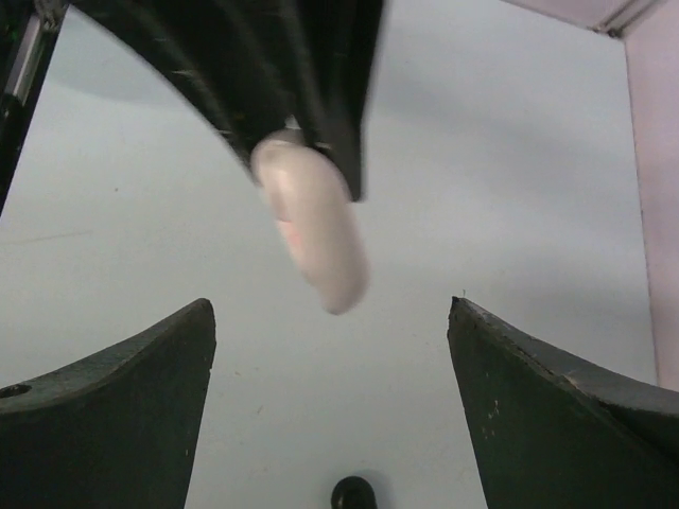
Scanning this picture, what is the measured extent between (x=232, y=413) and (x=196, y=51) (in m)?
0.33

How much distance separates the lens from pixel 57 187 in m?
0.40

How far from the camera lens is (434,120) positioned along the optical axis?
537 mm

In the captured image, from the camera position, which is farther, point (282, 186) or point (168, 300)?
point (168, 300)

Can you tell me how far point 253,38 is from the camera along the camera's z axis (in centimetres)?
13.2

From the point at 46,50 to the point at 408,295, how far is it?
42.6 centimetres

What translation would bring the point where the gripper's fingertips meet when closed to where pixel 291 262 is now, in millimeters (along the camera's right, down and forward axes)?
(-44, -10, 295)

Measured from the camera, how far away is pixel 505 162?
1.812ft

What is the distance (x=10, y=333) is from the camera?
14.28 inches

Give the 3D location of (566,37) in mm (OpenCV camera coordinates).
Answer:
(316, -303, 638)

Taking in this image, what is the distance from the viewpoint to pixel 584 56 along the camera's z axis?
63.8 cm

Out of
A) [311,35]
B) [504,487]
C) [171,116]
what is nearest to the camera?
[504,487]

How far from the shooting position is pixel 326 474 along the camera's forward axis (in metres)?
0.41

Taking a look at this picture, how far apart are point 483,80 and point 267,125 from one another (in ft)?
1.57

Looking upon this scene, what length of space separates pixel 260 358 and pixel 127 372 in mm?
338

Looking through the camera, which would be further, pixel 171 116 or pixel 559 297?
pixel 559 297

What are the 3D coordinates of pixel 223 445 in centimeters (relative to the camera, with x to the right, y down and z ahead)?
(-10.0, 16.4, 38.7)

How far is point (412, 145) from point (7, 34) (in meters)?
0.41

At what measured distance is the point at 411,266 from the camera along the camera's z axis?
48.1cm

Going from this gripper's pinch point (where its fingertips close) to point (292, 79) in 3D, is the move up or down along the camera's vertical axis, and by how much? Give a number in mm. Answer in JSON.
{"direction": "up", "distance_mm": 72}

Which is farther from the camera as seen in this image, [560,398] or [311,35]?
[311,35]

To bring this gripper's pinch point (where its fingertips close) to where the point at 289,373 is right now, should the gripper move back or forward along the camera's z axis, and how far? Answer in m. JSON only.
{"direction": "forward", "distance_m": 0.269}

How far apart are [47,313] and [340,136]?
334mm

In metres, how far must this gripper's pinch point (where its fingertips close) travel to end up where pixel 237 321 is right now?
0.28

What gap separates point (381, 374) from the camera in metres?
0.44

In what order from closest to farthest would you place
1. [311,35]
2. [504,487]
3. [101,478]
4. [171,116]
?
[101,478]
[504,487]
[311,35]
[171,116]

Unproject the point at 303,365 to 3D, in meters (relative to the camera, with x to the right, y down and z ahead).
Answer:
(-0.033, 0.103, 0.424)
